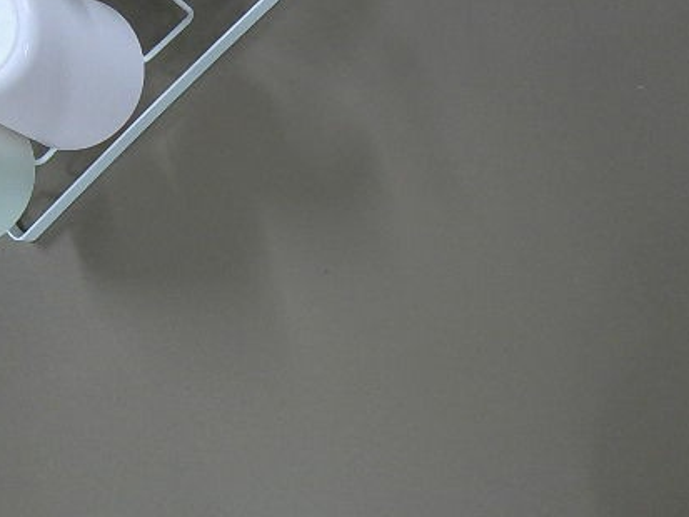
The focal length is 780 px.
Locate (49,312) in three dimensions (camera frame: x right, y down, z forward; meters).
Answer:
(-0.180, 0.033, 0.475)

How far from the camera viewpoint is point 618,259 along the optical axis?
1.373ft

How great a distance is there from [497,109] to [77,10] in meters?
0.222

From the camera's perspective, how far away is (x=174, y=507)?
45.9 cm

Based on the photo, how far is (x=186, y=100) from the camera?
0.463 meters

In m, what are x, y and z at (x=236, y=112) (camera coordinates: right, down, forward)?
(-0.064, -0.086, 0.457)

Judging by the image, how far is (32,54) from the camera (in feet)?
1.031

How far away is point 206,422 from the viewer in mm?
457

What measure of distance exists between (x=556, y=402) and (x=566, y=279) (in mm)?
68

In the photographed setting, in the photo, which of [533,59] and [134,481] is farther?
[134,481]

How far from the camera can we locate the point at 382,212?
44.1 centimetres

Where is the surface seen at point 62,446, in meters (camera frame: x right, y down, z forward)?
(-0.171, 0.114, 0.472)

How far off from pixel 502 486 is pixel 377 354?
100mm

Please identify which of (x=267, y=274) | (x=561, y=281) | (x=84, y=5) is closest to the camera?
(x=84, y=5)

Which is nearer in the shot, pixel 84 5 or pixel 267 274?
pixel 84 5

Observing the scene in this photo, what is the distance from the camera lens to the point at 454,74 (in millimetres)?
436

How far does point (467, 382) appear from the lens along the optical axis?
431 mm

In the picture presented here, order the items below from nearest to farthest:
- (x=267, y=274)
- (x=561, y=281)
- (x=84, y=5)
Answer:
(x=84, y=5) < (x=561, y=281) < (x=267, y=274)

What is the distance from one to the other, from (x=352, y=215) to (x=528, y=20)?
0.145 m

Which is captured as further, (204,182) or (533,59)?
(204,182)

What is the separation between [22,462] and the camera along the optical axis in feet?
1.561

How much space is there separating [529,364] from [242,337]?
0.539 ft

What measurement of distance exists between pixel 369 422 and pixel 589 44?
9.56 inches
